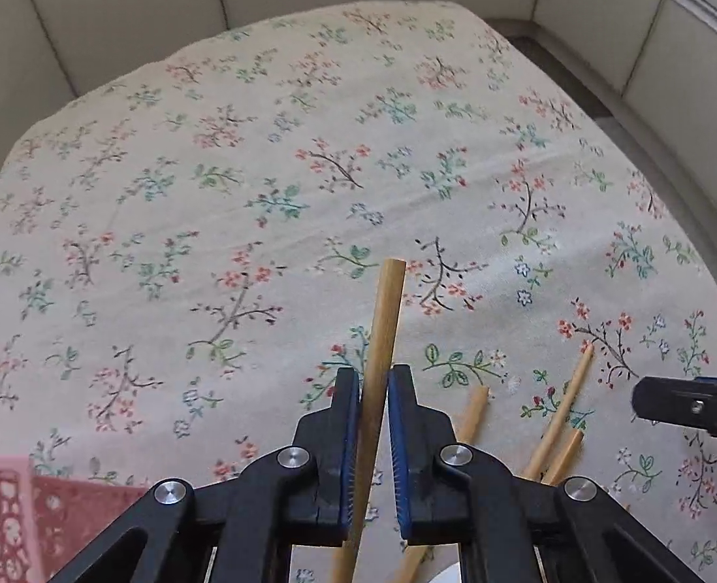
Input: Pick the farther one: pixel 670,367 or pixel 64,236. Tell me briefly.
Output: pixel 64,236
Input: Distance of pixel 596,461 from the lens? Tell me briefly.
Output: 17.6 cm.
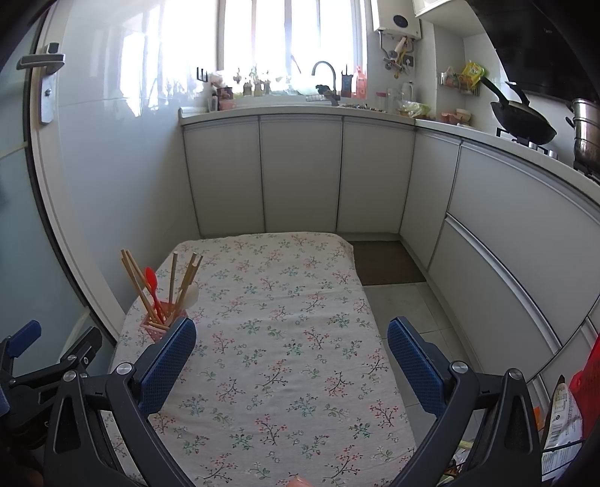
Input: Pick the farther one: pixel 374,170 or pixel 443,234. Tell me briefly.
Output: pixel 374,170
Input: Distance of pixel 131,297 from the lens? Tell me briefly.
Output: 65.2 cm.
